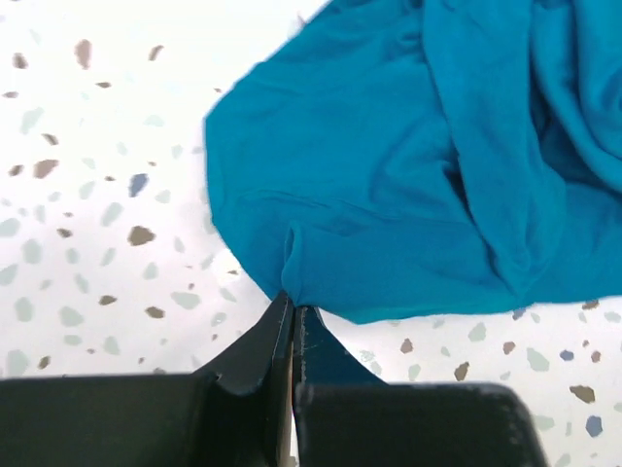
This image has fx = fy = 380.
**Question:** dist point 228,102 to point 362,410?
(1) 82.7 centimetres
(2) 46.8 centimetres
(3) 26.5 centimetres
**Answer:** 3

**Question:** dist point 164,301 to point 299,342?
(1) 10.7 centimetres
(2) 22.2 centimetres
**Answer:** 2

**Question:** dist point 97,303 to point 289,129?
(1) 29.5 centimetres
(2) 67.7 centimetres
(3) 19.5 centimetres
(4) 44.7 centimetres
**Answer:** 3

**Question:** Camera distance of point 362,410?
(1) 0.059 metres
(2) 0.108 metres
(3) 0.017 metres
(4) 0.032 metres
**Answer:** 4

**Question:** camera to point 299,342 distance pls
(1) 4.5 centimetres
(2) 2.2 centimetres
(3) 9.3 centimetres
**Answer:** 3

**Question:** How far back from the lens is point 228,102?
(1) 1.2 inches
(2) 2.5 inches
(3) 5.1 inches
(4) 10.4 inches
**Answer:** 4

